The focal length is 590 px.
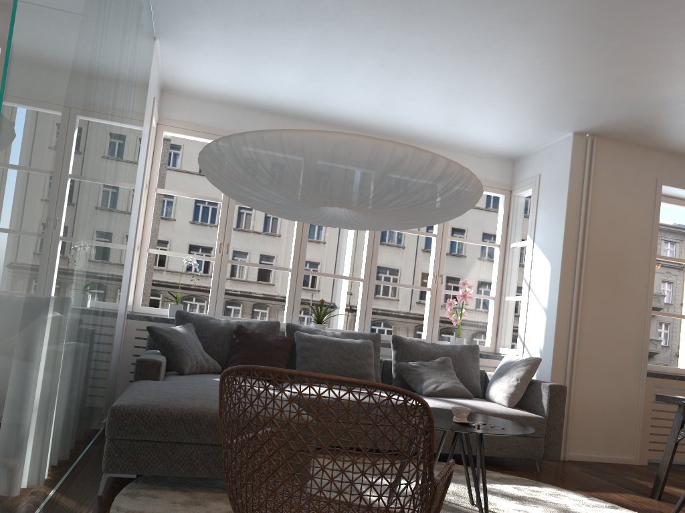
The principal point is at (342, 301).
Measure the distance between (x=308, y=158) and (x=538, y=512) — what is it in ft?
7.18

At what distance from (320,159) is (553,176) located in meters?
3.51

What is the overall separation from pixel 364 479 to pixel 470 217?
5357 cm

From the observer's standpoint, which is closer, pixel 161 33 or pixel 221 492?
pixel 221 492

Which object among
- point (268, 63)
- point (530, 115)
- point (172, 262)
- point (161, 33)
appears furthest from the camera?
point (172, 262)

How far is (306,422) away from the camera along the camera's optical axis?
1639 mm

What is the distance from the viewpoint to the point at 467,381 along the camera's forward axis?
4990mm

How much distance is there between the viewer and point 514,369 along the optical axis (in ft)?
15.0

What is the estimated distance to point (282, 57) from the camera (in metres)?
4.31

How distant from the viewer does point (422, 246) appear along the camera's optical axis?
5555 cm

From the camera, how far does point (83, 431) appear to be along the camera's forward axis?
3240 millimetres

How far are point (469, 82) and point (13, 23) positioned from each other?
11.7 ft

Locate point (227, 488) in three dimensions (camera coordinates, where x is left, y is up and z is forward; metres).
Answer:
(0.35, -0.58, 1.81)

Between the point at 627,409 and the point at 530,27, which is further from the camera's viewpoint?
the point at 627,409

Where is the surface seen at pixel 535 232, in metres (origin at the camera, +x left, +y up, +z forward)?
(-1.78, 0.64, 5.47)

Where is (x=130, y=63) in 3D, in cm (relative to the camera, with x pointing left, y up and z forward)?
(116, 131, 324)

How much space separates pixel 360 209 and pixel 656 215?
361 cm

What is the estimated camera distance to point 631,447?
515 centimetres

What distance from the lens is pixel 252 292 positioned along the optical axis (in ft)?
196

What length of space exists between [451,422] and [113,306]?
231cm

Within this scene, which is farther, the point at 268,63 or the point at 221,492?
the point at 268,63

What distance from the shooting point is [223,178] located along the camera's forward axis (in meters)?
2.86

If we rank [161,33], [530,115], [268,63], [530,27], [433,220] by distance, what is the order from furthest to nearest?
[530,115], [268,63], [161,33], [530,27], [433,220]
